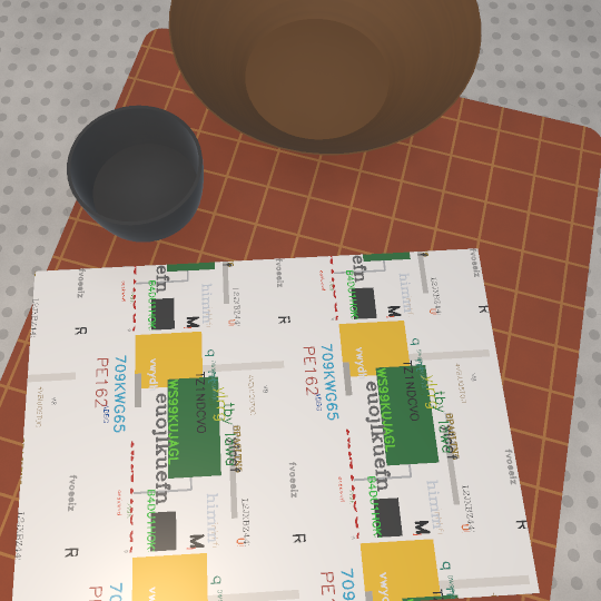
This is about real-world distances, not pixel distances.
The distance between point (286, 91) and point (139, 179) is 12.4 centimeters.
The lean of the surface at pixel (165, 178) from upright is 90 degrees.
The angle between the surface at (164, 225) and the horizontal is 86 degrees.
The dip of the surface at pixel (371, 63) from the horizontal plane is 0 degrees.
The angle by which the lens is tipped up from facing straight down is 17 degrees.
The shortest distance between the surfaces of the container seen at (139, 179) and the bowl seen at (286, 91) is 2.1 centimeters.
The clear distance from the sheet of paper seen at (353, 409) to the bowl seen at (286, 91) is 6.8 centimeters.
